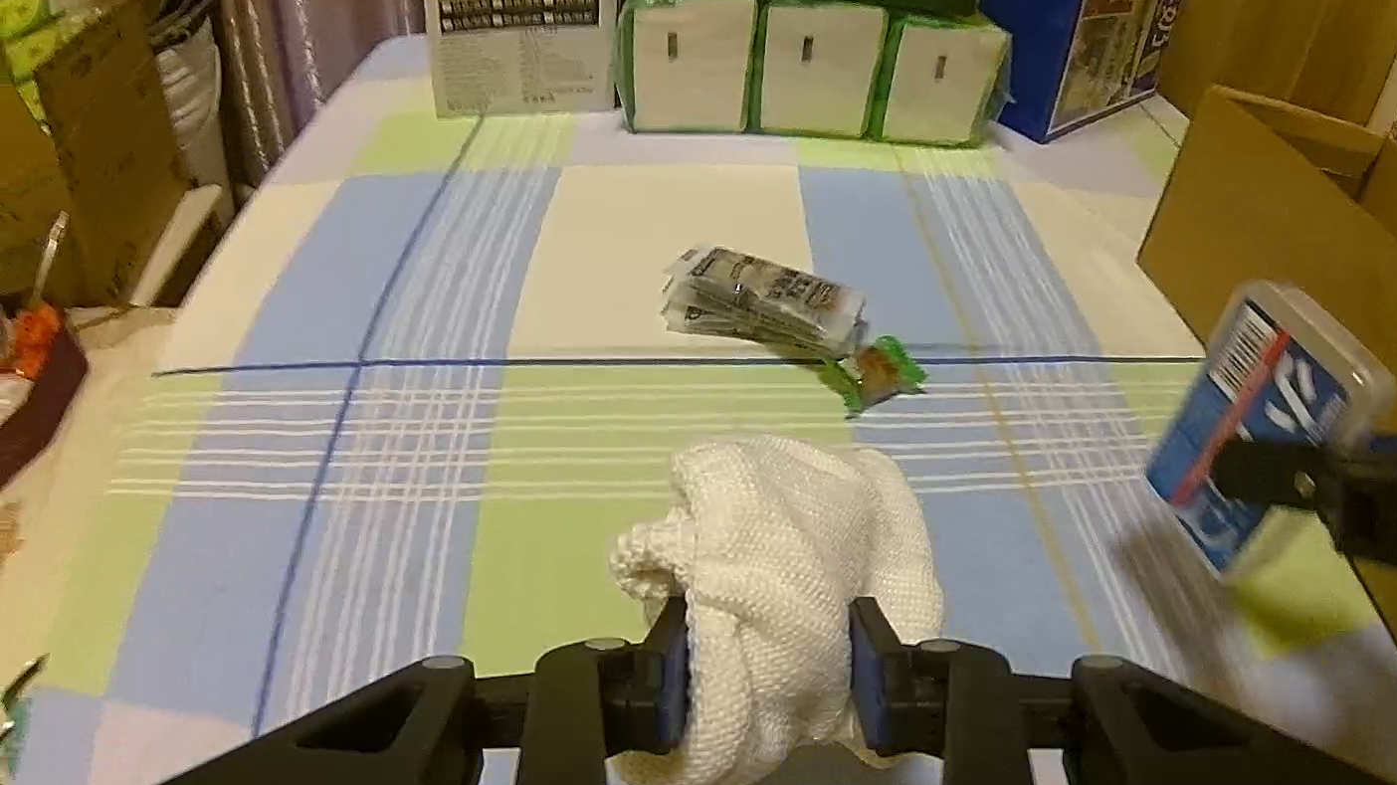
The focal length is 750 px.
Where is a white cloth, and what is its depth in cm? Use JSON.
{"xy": [771, 535], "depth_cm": 13.8}
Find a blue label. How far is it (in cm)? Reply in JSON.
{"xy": [1257, 387], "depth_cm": 19.0}
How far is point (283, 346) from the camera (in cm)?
30.6
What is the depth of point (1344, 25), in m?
0.649
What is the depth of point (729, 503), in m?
0.140
